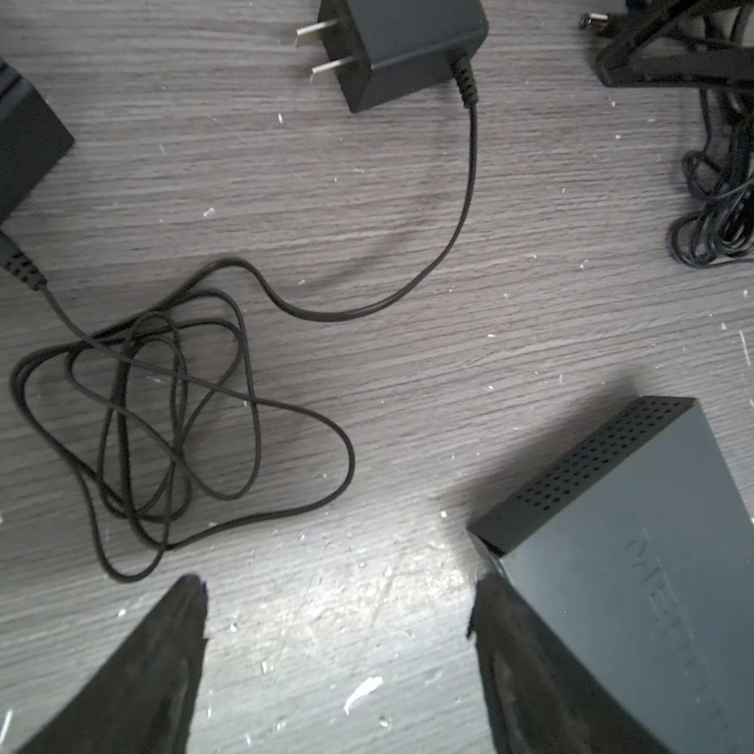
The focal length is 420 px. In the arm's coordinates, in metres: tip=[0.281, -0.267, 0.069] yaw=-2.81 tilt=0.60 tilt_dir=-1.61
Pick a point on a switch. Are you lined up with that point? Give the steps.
Switch: at (664, 588)
Going straight down, the gripper lands at: (291, 529)
Gap right in the image ≈ 0.135 m
Gap up in the image ≈ -0.023 m
Image right, in the arm's axes = (cos(yaw), sin(yaw)) = (cos(-2.81), sin(-2.81)) = (-0.946, -0.326)
Image up, in the arm's axes = (-sin(yaw), cos(yaw)) = (0.326, -0.946)
Move = gap right * image right + gap up * image up = 0.135 * (-0.946, -0.326) + (-0.023) * (0.326, -0.946) = (-0.135, -0.022) m
Goal = tip + move = (0.281, -0.267) + (-0.135, -0.022) = (0.146, -0.289) m
Length of the move = sqrt((-0.135)^2 + (-0.022)^2) = 0.137 m
Lined up (within 0.02 m)? 0.137 >= 0.02, so no
